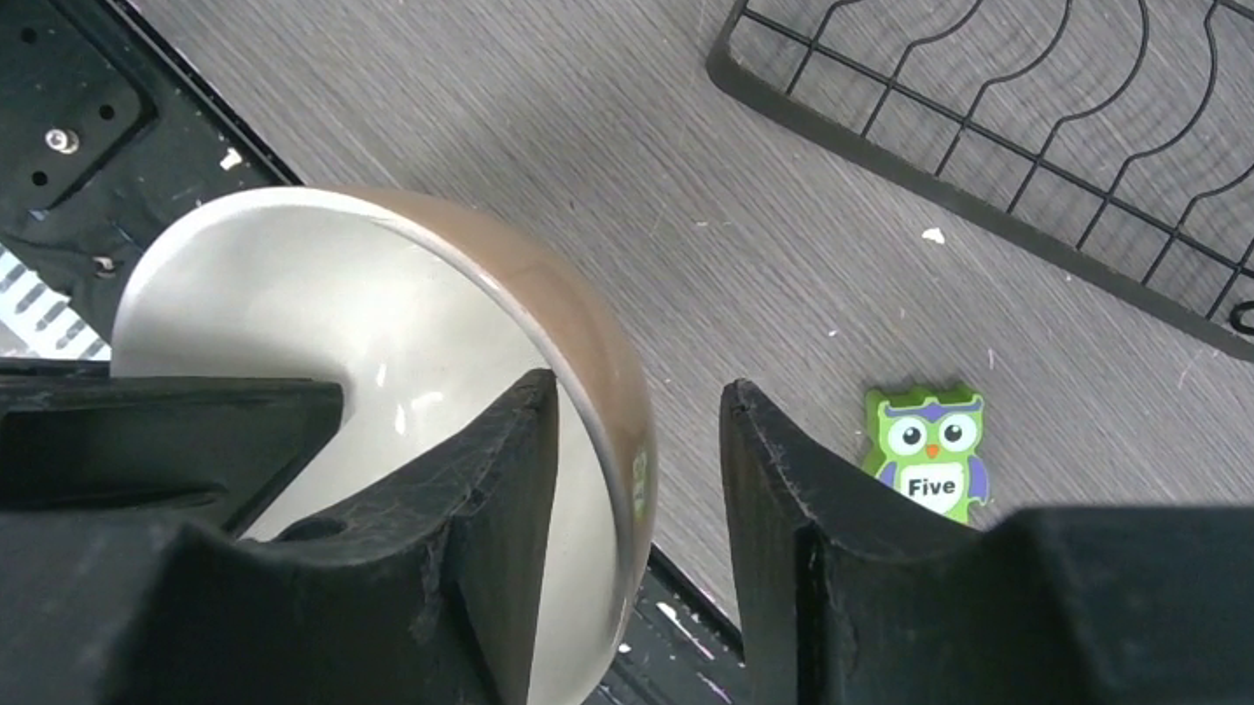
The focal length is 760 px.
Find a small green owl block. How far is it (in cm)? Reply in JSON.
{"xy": [926, 425], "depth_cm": 33.6}
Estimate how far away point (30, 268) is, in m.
0.319
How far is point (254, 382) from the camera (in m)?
0.164
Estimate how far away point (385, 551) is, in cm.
6.0
